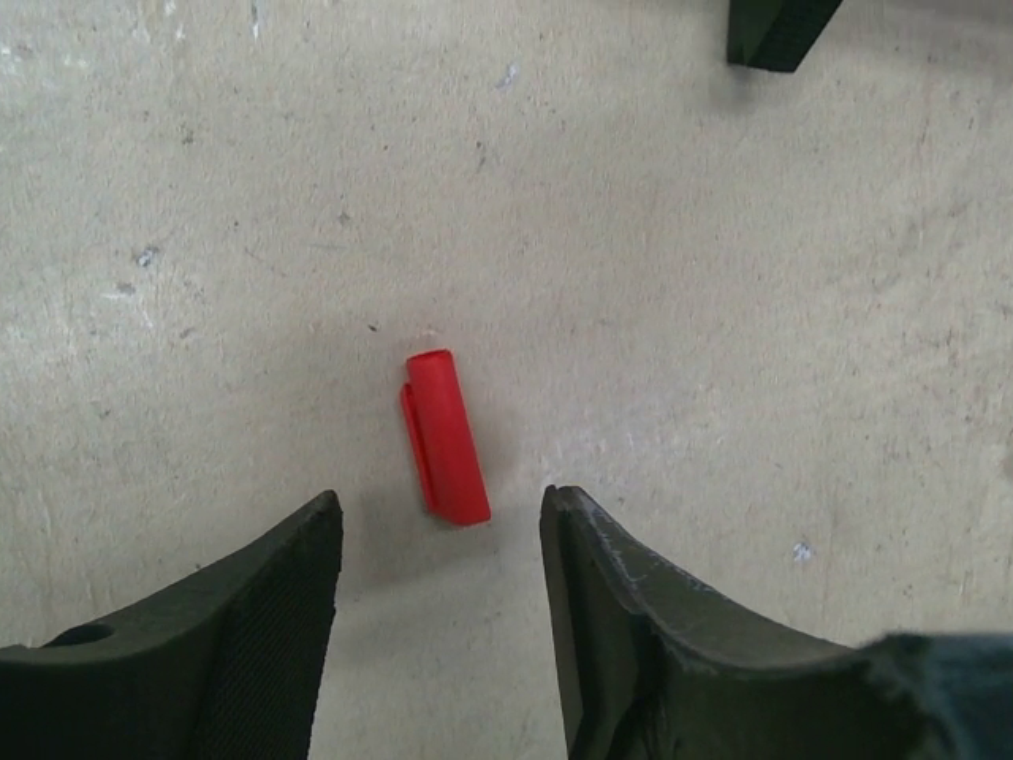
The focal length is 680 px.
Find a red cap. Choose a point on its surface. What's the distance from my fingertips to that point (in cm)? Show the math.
Where the fingertips would meet: pixel (453, 497), depth ≈ 14.8 cm
Red cap: pixel (443, 434), depth ≈ 15.7 cm
Forward = object depth - fingertip depth = 15.7 - 14.8 = 0.9 cm
Right of the fingertips ≈ -0.3 cm
Down from the fingertips ≈ -1.3 cm
Total distance = √(forward² + right² + down²) = √(0.9² + (-0.3)² + (-1.3)²) = 1.6 cm
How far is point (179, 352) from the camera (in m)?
0.15
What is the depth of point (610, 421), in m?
0.18
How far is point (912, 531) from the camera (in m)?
0.20
